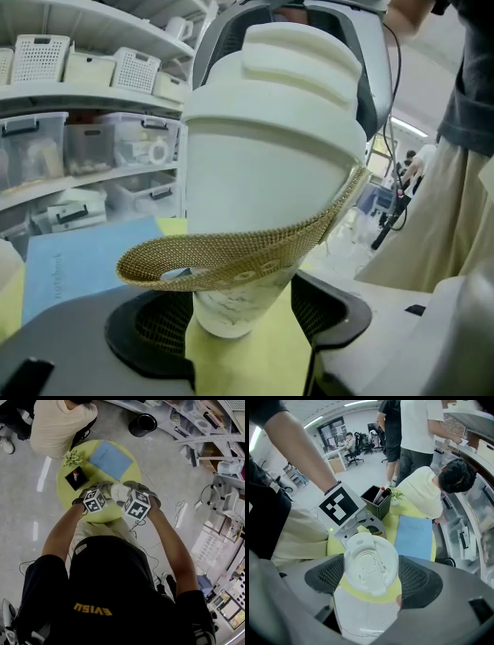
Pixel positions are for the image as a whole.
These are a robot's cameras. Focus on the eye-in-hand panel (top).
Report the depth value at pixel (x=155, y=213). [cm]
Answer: 100.6cm.
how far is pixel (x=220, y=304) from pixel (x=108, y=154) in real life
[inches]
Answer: 34.1in.
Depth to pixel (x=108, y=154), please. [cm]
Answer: 54.0cm.
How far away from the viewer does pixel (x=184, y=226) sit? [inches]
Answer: 10.7in.
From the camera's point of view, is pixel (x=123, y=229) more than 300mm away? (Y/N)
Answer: N.
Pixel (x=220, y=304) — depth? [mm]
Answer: 86mm.
